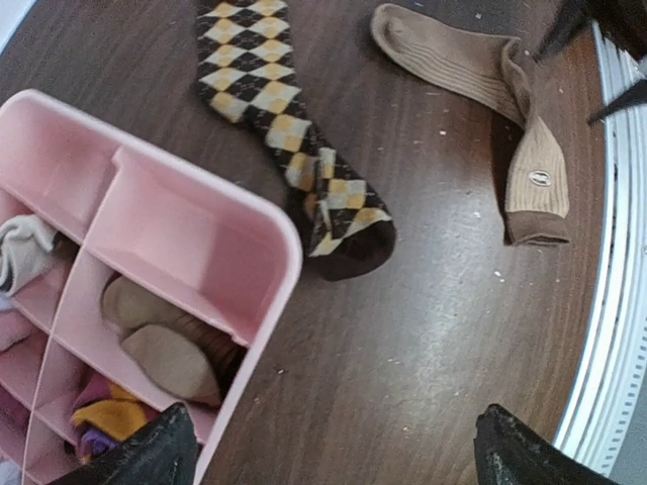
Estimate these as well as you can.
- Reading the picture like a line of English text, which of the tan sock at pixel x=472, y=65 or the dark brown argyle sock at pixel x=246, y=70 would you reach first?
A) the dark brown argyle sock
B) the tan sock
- A
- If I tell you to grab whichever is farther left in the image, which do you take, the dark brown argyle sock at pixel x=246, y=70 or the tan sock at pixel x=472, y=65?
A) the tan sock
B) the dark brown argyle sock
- B
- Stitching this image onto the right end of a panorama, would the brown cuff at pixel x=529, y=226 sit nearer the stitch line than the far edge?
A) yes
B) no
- B
